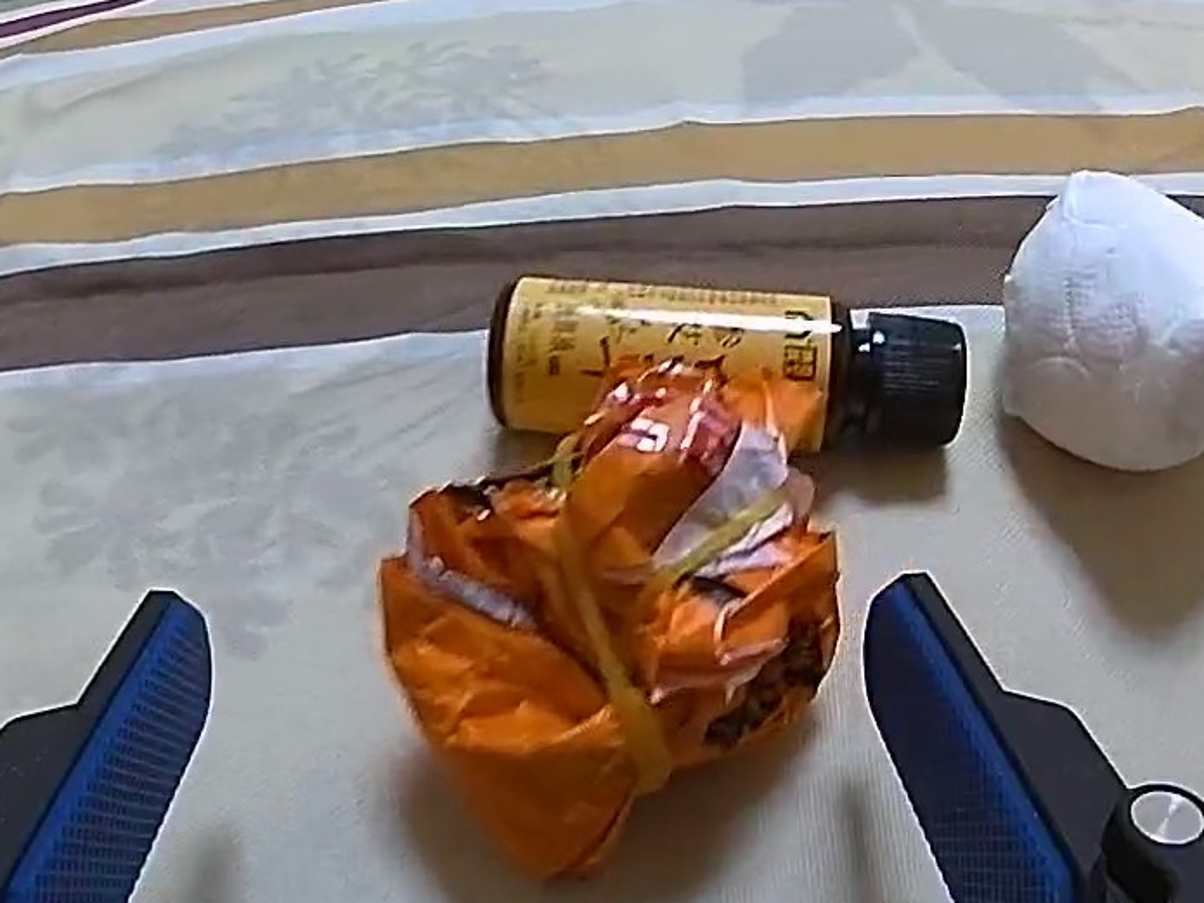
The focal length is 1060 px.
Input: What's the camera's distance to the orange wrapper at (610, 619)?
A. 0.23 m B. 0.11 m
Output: B
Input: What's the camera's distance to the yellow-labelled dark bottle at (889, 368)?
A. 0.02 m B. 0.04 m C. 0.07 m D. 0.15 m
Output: D
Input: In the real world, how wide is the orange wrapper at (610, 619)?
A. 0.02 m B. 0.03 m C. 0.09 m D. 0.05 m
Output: D
